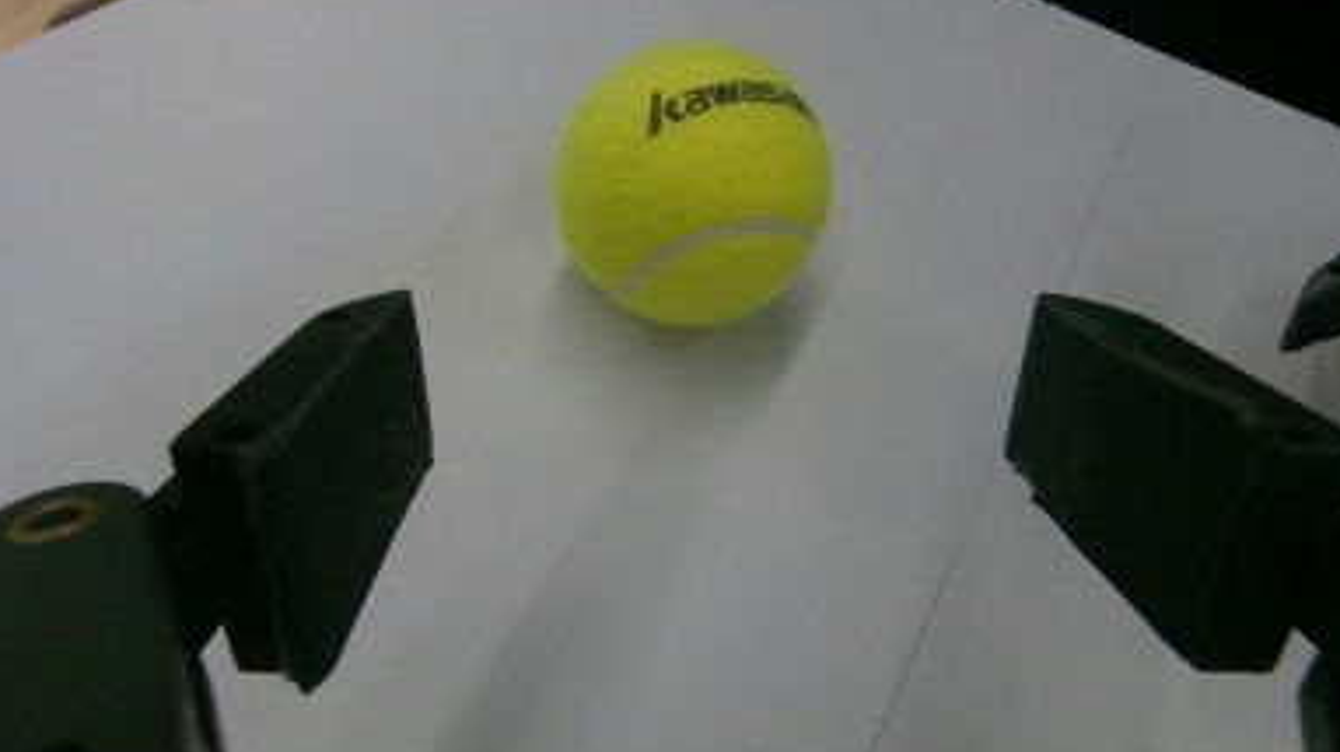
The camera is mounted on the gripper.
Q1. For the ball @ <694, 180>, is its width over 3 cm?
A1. Yes

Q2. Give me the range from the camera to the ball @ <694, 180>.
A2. 15.8 cm

